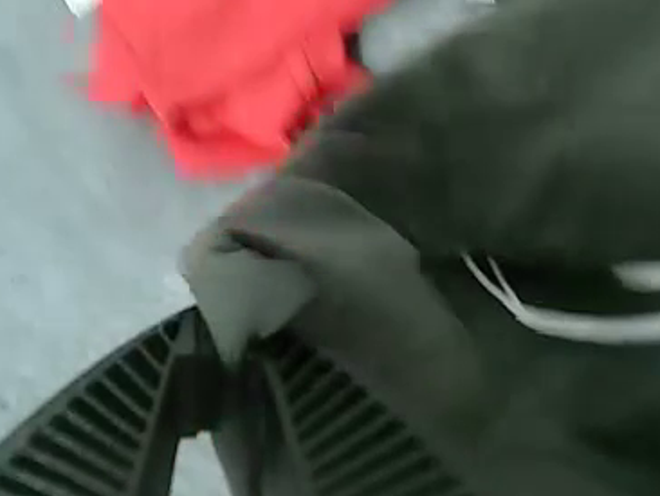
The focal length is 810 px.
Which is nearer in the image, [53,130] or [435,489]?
[435,489]

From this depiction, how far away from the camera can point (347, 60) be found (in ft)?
1.070

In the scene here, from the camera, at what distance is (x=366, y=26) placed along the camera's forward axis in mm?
333

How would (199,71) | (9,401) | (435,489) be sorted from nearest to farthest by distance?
(435,489) → (199,71) → (9,401)

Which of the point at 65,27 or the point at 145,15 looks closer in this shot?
the point at 145,15

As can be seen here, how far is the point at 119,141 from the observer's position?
366mm

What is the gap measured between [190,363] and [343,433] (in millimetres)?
28

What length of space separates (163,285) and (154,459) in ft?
0.829

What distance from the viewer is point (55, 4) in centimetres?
39.1

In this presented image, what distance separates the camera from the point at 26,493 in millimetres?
89

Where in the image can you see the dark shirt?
[601,152]

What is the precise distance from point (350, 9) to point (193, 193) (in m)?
0.102

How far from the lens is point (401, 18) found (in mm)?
329

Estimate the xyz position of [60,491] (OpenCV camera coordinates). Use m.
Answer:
(-0.030, 0.027, 0.090)

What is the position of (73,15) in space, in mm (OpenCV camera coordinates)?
(-126, -114, 387)

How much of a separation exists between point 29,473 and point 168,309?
25.4 centimetres

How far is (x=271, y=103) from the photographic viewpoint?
31.5cm

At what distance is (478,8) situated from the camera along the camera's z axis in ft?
1.047
